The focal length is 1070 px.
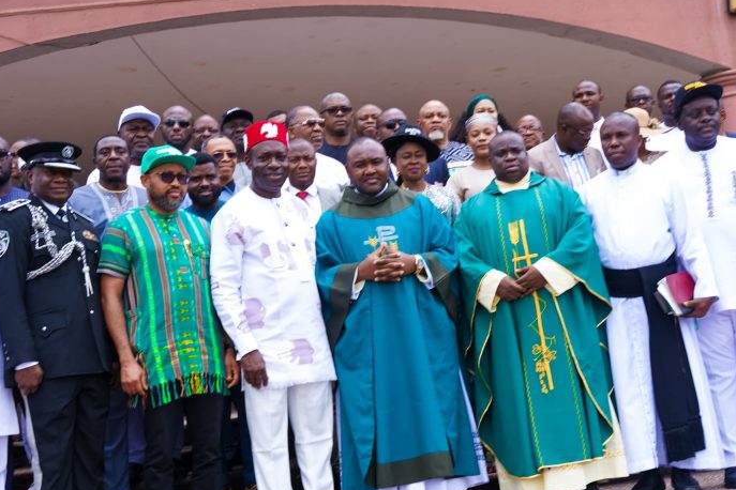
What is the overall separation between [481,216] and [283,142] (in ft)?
3.73

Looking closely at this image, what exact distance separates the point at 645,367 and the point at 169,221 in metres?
2.58

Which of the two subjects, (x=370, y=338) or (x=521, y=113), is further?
(x=521, y=113)

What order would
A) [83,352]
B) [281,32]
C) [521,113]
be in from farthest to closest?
1. [521,113]
2. [281,32]
3. [83,352]

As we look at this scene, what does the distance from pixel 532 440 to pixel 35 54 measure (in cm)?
579

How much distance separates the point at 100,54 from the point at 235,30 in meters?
1.24

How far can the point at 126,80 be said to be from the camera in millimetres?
10444

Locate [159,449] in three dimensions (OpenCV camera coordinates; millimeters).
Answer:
(-986, 969, 5024)

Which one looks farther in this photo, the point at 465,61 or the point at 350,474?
the point at 465,61

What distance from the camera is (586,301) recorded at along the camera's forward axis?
562 cm

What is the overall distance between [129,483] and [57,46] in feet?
15.3

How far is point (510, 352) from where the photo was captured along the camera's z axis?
5.57 metres

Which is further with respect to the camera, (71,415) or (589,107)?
(589,107)

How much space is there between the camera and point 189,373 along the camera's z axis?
505 centimetres

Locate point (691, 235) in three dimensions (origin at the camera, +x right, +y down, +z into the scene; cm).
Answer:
(171, -5, 565)

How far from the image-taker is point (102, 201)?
6.14m

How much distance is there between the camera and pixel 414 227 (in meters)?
5.71

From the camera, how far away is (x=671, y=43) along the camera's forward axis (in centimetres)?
980

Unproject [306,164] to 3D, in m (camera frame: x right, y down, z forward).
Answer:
(-0.34, -0.45, 6.03)

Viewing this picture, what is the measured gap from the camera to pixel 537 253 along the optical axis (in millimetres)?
5663

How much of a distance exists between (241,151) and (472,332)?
2408 millimetres

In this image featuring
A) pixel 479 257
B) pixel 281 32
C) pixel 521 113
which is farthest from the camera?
pixel 521 113

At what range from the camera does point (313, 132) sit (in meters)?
7.08
